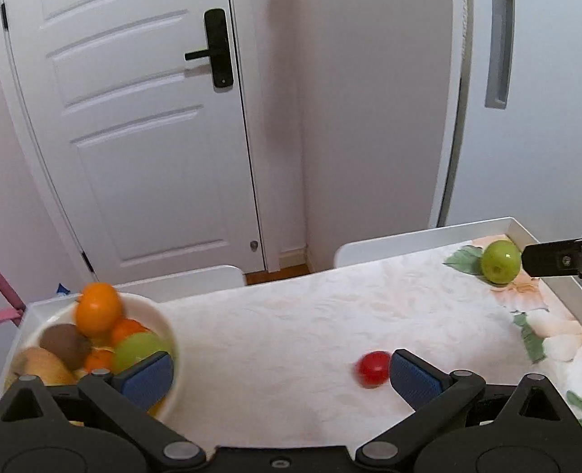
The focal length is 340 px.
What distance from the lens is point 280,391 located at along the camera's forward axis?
27.0 centimetres

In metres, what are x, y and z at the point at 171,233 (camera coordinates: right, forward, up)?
(-0.481, 1.306, 0.021)

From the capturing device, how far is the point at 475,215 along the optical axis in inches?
19.72

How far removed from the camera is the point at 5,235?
0.780 m

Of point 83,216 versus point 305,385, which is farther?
point 83,216

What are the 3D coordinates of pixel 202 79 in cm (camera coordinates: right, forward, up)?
(-28.3, 100.5, 52.6)

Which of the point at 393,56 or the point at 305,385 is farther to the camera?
the point at 393,56

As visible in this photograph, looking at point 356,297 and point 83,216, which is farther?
point 83,216

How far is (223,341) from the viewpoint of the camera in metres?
0.317

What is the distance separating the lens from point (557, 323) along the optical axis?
0.297 m

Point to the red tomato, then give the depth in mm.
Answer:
(372,368), 261 mm

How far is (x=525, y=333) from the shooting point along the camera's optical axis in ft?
0.966

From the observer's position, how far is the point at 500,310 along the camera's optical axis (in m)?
0.326

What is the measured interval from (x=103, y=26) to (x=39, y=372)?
1076 millimetres

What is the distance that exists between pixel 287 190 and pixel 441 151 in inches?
36.69

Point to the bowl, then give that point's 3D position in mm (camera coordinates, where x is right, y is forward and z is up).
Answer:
(168,332), at (-116, 295, -89)

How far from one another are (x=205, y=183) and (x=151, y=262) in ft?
1.430

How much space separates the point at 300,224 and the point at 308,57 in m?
0.721

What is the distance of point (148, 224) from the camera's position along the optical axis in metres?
1.257
